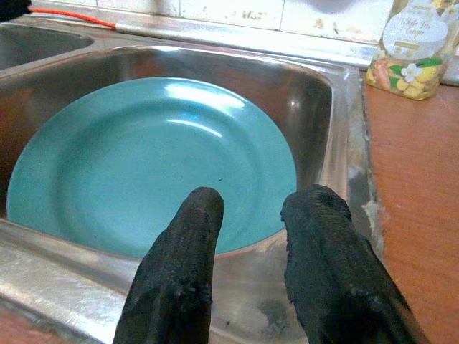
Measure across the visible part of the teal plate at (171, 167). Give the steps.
Real span ≈ 21.8 cm
Edge pixels: (15, 167), (294, 167)
Apparent span = 294 - 15 = 279 px
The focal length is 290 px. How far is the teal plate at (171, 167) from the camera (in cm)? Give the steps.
Depth = focal length * real span / apparent span = 290 * 21.8 / 279 = 22.7 cm
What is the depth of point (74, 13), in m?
0.555
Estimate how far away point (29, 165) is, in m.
0.222
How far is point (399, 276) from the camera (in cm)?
13.3
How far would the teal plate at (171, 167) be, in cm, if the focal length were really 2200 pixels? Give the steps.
Depth = focal length * real span / apparent span = 2200 * 21.8 / 279 = 171.9 cm
